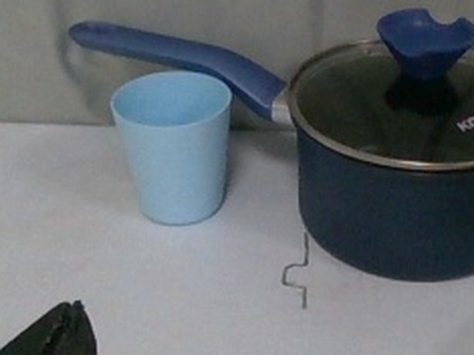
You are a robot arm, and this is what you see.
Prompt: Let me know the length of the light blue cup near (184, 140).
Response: 4.0 inches.

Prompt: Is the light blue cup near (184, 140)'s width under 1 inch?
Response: No.

